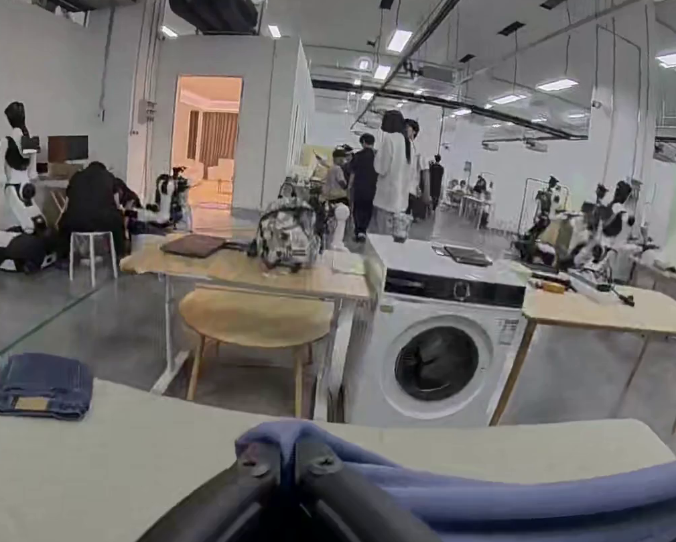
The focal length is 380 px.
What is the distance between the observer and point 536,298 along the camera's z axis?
5.346 ft

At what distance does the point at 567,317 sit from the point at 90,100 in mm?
6356

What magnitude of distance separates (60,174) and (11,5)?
238.6 cm

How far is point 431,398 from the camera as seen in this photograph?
1546mm

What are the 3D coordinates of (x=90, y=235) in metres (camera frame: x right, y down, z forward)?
(-1.987, -0.298, 2.636)

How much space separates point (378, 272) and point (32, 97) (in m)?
5.053

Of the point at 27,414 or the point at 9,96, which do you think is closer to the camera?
the point at 27,414

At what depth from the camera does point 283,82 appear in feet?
18.437

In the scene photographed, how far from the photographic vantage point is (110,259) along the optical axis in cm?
308.1

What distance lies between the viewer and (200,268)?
140.9cm

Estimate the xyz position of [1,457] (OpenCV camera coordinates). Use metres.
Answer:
(-0.665, 0.389, 0.501)

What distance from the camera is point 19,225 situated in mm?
2769

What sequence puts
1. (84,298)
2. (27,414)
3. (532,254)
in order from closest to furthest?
(27,414) < (84,298) < (532,254)

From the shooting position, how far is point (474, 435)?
0.944 m

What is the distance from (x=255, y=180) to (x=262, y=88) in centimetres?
153.4

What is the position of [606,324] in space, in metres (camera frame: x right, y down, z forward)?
(1.211, 0.230, 1.448)

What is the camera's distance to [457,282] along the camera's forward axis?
4.483 ft

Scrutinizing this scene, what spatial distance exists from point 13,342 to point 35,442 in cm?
175.0

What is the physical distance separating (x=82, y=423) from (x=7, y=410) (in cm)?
19.3

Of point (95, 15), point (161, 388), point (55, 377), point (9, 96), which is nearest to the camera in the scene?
point (55, 377)

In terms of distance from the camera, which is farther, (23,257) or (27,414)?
(23,257)

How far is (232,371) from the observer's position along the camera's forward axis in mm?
2008

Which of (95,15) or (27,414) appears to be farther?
(95,15)
